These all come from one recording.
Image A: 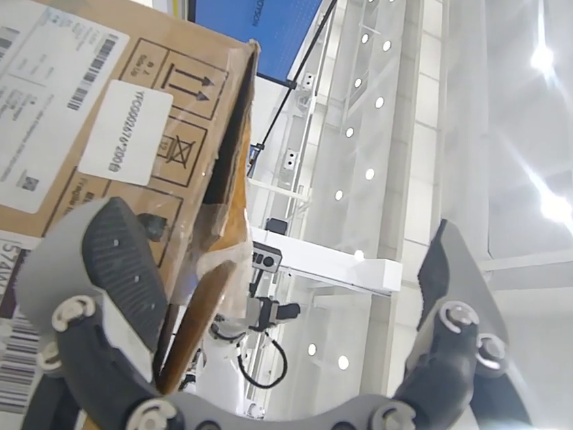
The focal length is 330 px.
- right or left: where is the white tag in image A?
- left
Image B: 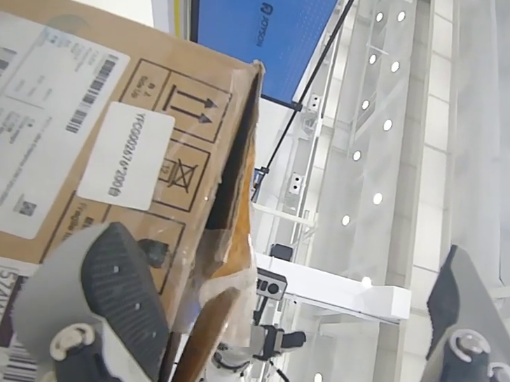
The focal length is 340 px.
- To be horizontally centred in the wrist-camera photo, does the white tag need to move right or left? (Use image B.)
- right
